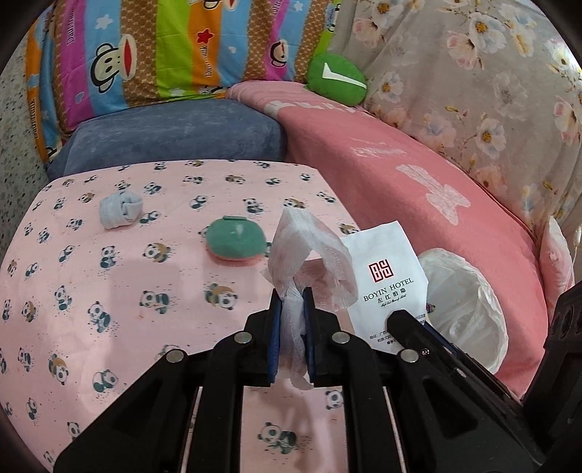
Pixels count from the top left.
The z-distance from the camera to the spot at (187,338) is 0.186 metres.
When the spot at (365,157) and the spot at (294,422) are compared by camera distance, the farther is the spot at (365,157).
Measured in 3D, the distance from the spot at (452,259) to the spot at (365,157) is 0.316 metres.
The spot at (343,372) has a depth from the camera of 0.065 metres.
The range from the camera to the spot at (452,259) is 0.356 metres.
